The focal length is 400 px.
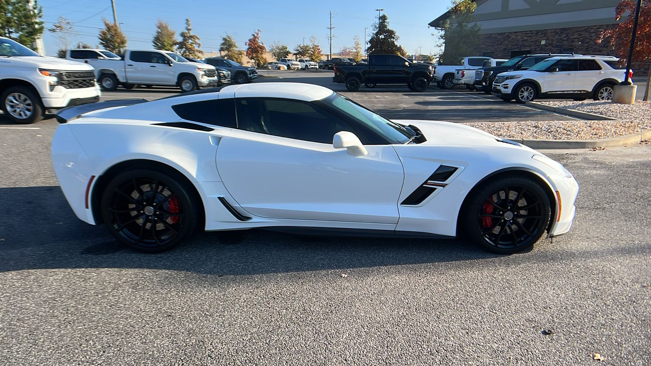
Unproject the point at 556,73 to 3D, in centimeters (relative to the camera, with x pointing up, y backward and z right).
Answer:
(395, -1456, 835)

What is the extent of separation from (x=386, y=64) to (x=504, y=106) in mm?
8489

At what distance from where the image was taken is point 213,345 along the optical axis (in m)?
2.33

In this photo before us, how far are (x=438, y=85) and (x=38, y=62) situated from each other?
1932cm

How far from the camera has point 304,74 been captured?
41.6m

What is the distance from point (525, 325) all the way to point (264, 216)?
2057 millimetres

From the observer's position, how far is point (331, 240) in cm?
374

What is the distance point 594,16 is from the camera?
30359mm

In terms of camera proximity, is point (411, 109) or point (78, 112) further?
point (411, 109)

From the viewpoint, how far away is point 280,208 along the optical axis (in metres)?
3.32

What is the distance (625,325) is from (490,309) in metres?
0.80

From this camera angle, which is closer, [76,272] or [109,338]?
[109,338]

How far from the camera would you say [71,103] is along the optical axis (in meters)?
8.90

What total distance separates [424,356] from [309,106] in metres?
2.13

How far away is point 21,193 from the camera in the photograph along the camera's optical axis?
15.7ft

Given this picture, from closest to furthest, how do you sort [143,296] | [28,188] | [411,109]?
1. [143,296]
2. [28,188]
3. [411,109]

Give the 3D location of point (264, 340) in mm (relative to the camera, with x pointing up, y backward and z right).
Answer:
(-929, -2371, -358)

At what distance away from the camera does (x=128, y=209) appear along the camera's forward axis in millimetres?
3381

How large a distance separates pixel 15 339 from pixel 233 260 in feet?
4.77

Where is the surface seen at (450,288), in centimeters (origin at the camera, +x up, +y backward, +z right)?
(-77, -293, 91)

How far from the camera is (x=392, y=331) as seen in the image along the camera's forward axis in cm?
246

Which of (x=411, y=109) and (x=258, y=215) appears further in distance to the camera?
(x=411, y=109)

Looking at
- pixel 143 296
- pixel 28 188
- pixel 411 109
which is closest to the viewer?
pixel 143 296
